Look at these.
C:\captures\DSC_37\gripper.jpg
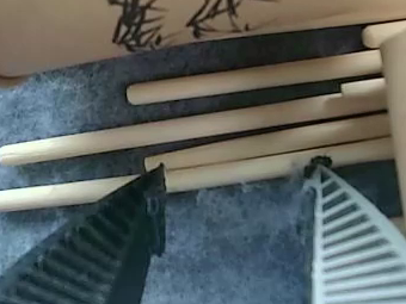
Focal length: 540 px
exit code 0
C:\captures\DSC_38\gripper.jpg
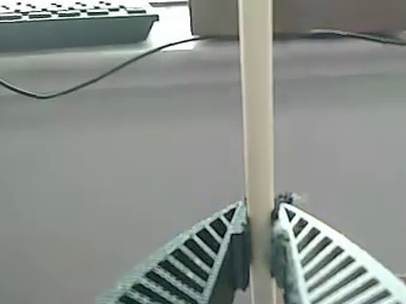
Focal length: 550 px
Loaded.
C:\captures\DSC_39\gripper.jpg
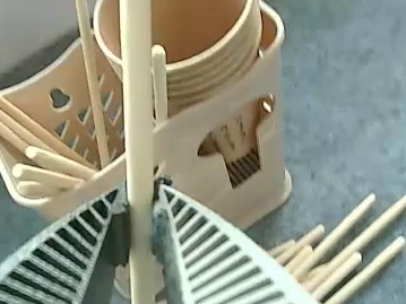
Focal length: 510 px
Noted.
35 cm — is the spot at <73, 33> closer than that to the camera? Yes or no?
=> no
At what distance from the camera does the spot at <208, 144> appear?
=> Close to 27.3 cm.
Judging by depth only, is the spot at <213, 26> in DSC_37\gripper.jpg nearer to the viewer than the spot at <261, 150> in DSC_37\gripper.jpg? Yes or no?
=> yes
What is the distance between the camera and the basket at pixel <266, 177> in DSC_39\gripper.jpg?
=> Roughly 33.3 cm.
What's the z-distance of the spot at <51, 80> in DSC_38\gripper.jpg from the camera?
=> I'd estimate 39.5 cm.
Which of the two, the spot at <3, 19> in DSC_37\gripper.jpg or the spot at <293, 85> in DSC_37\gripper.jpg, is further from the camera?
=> Farther: the spot at <293, 85> in DSC_37\gripper.jpg
